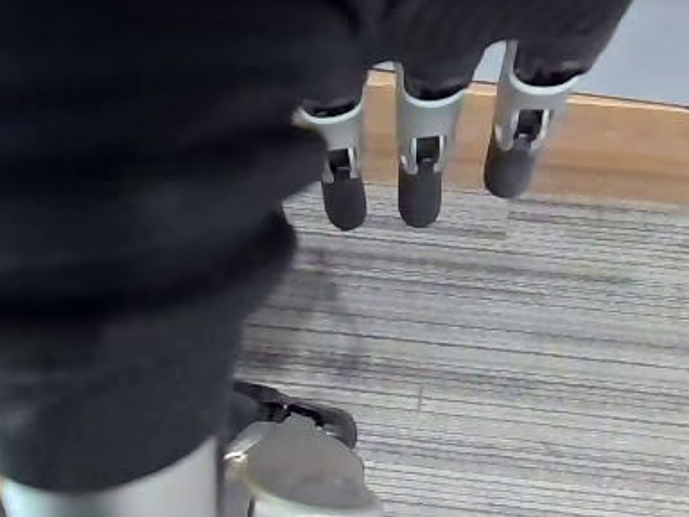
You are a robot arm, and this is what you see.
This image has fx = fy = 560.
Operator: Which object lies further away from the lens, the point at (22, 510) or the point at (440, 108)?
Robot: The point at (440, 108) sits farther back.
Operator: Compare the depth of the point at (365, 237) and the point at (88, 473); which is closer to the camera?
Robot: The point at (88, 473) sits closer.
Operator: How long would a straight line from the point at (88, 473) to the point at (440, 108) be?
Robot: Approximately 11.9cm.
